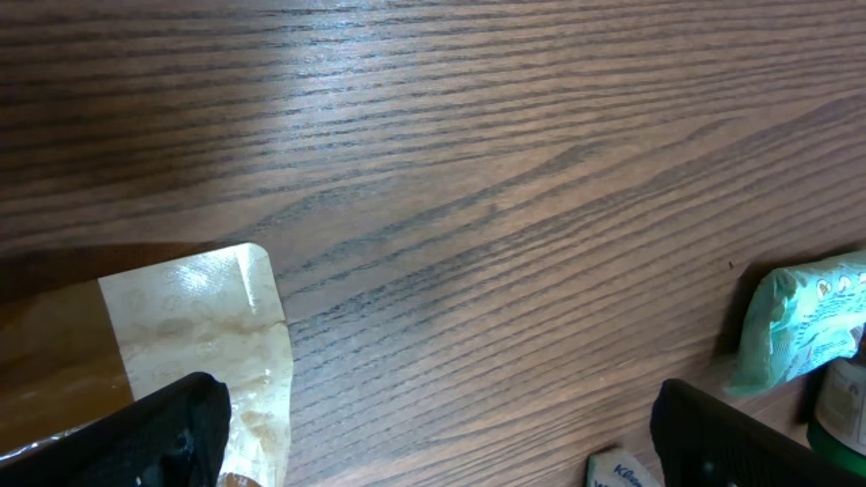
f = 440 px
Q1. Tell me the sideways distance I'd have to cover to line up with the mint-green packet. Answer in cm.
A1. right by 19.5

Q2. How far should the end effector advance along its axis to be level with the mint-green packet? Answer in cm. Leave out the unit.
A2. 11.9

